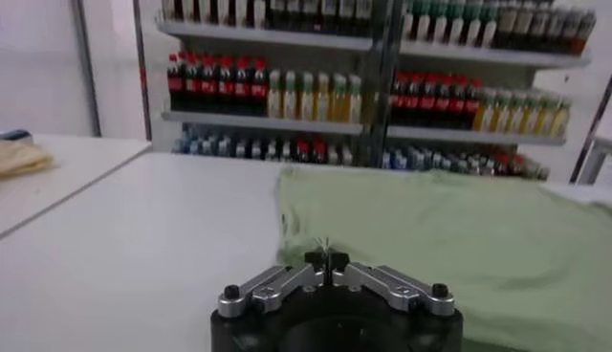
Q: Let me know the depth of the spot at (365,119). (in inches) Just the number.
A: 55.1
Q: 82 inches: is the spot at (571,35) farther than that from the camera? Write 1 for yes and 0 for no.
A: 0
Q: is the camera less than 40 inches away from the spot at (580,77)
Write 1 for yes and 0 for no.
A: 0
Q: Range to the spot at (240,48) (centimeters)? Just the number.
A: 158.3
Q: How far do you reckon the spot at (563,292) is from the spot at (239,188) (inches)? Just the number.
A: 17.0
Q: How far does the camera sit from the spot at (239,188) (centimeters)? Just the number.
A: 51.0
